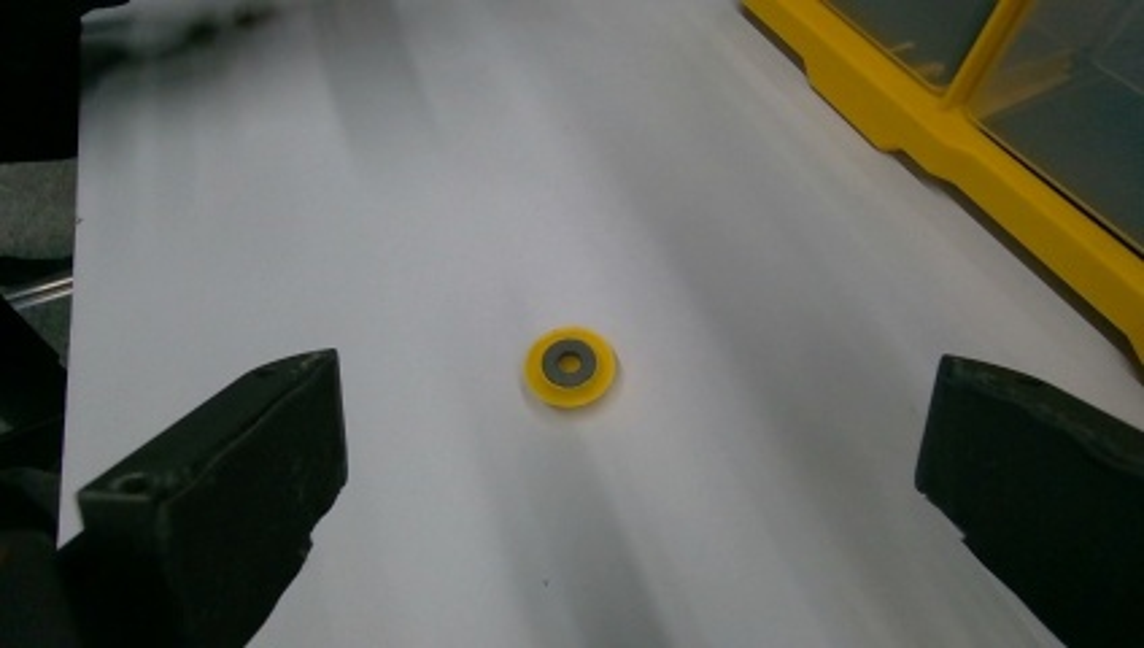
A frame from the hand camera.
the small yellow wheel at 570,363 est. width: 3.0 centimeters
estimated depth of the small yellow wheel at 570,363: 19.6 centimeters
